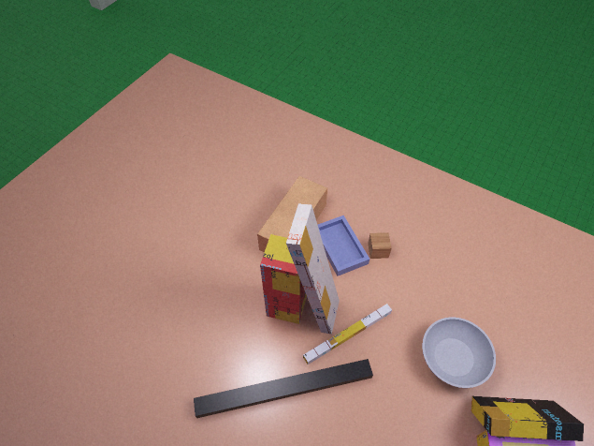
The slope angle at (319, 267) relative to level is 78 degrees.
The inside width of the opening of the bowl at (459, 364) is 102 mm.
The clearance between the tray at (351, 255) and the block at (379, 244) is 8 mm.
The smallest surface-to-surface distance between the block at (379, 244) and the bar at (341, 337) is 92 mm.
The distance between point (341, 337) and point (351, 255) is 154 mm.
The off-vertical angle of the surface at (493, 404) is 36 degrees.
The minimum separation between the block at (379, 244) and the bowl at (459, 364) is 141 mm.
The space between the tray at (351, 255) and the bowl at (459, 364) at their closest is 149 mm.
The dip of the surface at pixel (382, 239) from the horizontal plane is 0 degrees.
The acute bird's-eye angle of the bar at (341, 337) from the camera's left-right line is 32 degrees.
